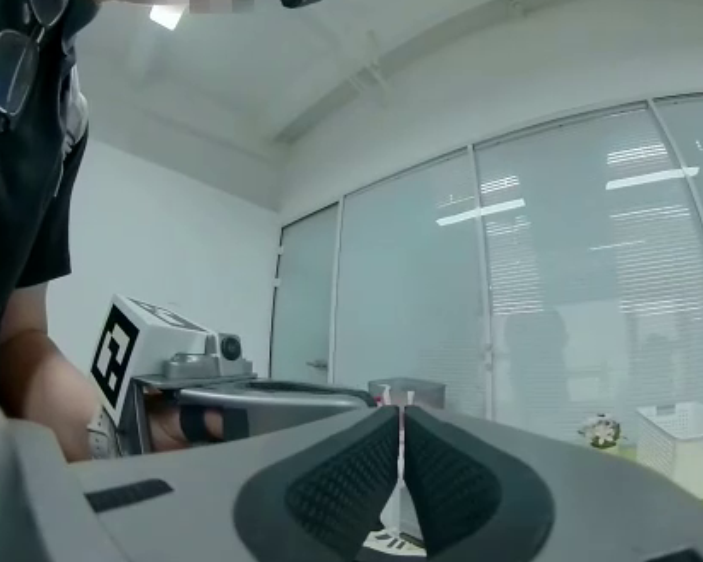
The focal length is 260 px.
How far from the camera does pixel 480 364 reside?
3.511ft

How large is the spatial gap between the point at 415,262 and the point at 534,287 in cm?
65.4

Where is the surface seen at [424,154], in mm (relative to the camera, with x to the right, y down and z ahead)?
(443, -812, 1497)

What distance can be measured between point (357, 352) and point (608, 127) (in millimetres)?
1907

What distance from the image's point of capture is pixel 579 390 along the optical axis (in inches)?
30.26

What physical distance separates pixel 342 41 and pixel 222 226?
5.809ft

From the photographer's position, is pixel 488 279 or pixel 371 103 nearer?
pixel 488 279

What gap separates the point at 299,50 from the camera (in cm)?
167.4

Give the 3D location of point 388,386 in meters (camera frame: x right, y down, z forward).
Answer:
(0.150, 0.462, 1.071)

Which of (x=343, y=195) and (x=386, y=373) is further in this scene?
(x=343, y=195)

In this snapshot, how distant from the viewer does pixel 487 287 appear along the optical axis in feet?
3.634

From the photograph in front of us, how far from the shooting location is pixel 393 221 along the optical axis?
1.582 m

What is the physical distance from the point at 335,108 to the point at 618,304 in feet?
8.993

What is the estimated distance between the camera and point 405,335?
138.3 cm

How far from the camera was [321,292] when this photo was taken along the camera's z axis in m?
1.947

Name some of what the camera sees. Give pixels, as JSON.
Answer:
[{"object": "basket", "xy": [693, 441]}]

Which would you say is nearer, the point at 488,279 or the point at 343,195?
the point at 488,279

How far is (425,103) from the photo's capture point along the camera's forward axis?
1565mm
